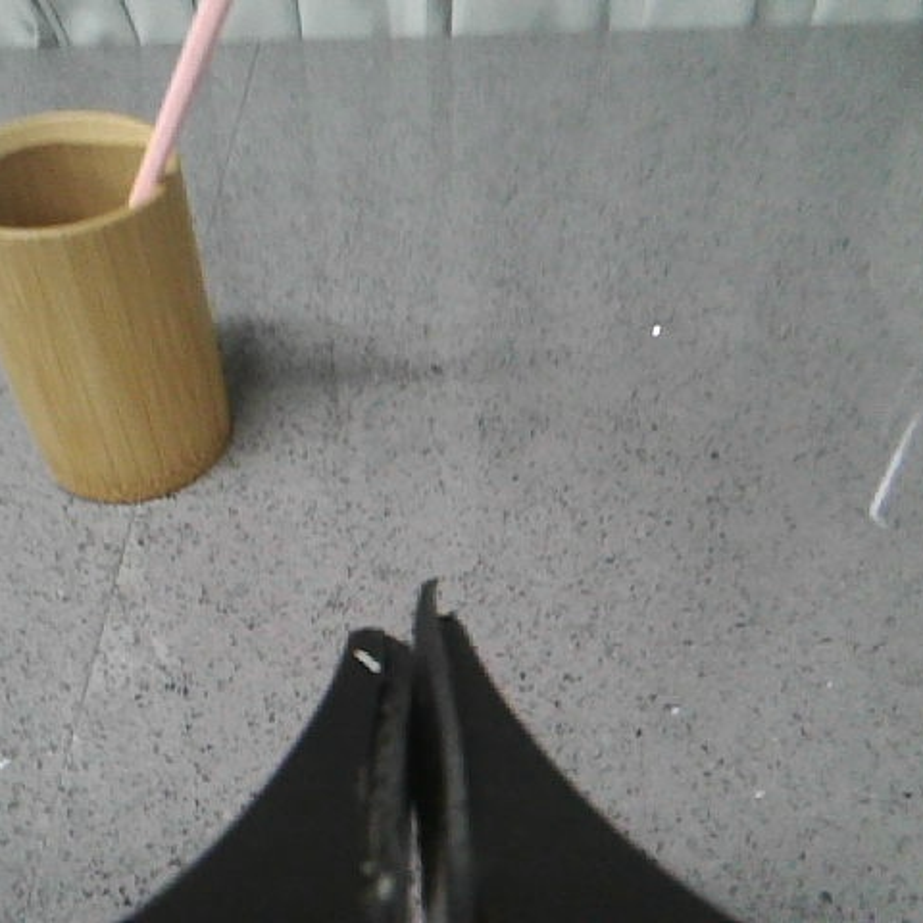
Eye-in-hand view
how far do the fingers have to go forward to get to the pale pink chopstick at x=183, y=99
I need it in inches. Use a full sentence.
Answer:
Along the gripper's pointing direction, the pale pink chopstick at x=183, y=99 lies ahead of the fingertips by 8.1 in.
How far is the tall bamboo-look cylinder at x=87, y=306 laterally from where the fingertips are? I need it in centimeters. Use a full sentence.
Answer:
Measured sideways from the fingers, the position of the tall bamboo-look cylinder at x=87, y=306 is 10.4 cm left.
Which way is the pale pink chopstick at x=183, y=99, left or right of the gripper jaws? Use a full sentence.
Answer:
The pale pink chopstick at x=183, y=99 is positioned to the gripper's left.
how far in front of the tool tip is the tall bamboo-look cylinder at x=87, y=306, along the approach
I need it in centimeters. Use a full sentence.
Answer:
The tall bamboo-look cylinder at x=87, y=306 lies ahead of the gripper tips, along the gripper axis, by 20.9 cm.
